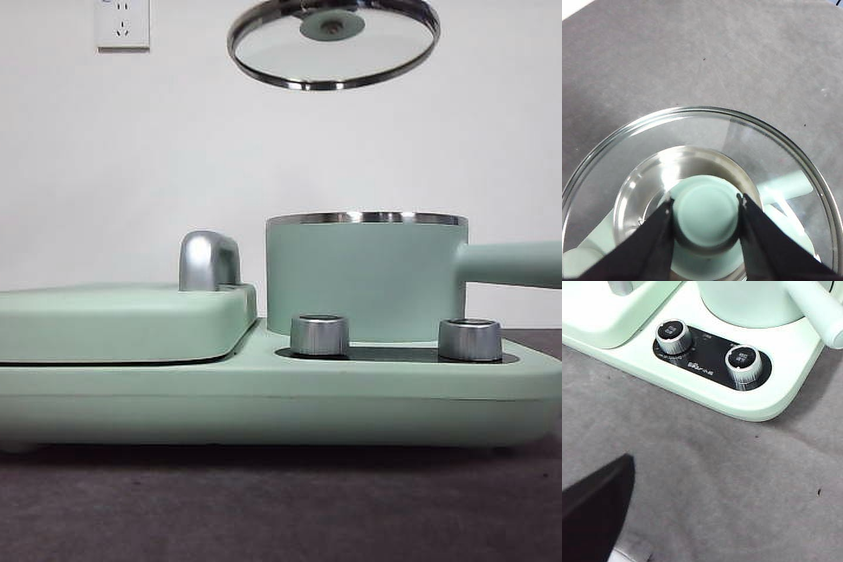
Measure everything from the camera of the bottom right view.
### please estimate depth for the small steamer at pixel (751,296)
14.5 in.

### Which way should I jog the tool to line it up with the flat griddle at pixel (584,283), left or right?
Left.

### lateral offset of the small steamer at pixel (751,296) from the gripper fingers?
Left: 0.1 in.

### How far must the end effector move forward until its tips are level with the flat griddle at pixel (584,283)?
13.3 in.

